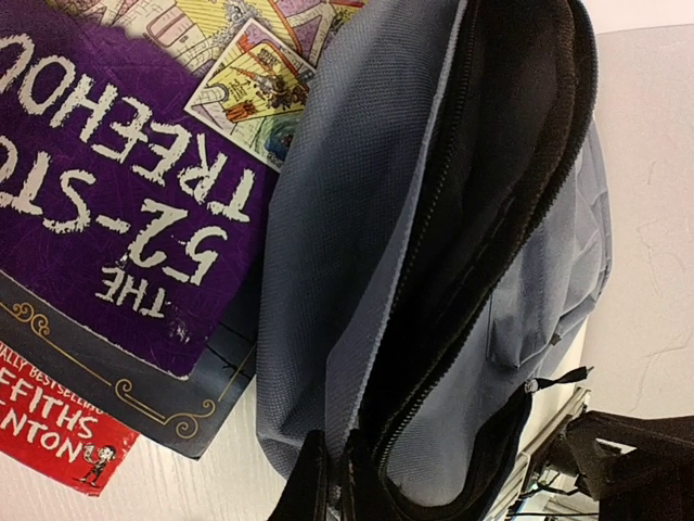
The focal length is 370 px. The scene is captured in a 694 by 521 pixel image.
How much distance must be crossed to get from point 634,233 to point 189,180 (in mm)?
748

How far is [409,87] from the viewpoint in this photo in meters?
0.09

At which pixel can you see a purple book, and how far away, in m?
(119, 163), 0.078 m

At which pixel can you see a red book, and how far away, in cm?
[54, 434], 9.6 cm

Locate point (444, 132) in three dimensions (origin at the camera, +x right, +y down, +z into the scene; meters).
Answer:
(0.024, -0.028, 0.079)

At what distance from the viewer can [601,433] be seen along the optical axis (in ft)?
0.37

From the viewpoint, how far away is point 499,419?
0.23m

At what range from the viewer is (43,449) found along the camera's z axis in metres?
0.09

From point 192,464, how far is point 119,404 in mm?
76

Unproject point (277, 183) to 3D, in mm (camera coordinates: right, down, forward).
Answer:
(-17, -20, 104)

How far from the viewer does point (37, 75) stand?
6.1 cm

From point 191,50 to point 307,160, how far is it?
0.151 feet

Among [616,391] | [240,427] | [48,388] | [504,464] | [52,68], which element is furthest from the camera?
[616,391]

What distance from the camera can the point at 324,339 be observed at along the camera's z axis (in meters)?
0.10

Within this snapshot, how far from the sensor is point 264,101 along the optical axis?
102mm

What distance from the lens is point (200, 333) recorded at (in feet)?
0.31

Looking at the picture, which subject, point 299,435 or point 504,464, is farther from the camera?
point 504,464

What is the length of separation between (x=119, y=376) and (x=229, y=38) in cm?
10.7

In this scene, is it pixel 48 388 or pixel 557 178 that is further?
pixel 48 388

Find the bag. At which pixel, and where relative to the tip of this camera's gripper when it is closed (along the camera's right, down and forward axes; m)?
(336, 217), offset (-0.001, -0.062, 0.007)
